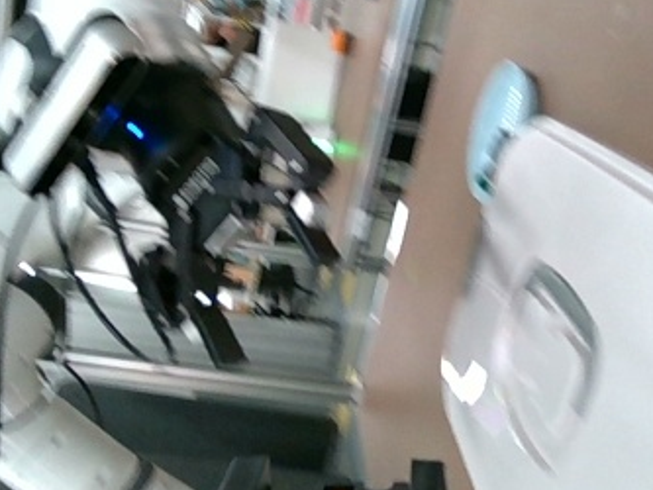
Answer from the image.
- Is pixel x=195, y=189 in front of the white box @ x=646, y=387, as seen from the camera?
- nope
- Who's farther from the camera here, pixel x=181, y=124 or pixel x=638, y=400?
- Pixel x=181, y=124 lies farther out.
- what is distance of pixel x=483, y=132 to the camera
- Somewhere near 101.9cm.
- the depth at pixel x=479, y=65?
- 115.3cm, roughly.
